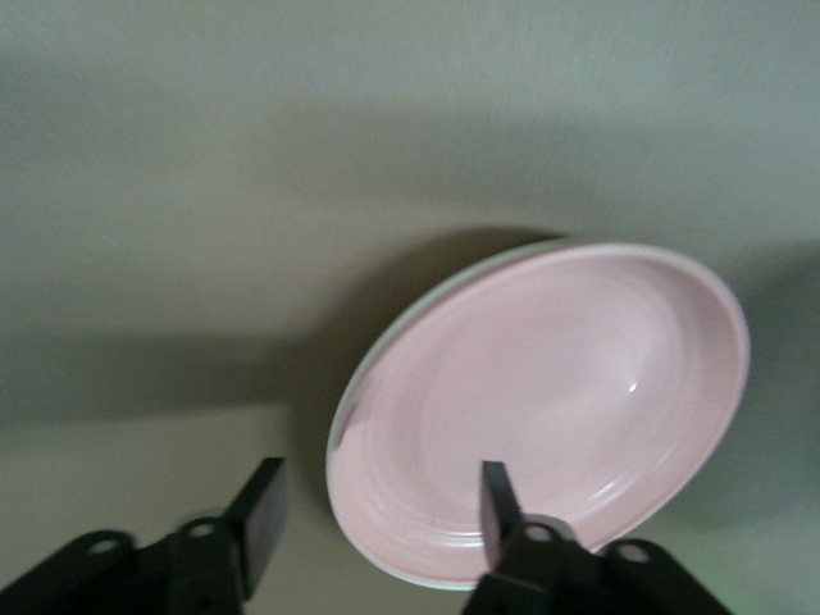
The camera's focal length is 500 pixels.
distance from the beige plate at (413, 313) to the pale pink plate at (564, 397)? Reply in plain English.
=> It's about 9.6 centimetres.
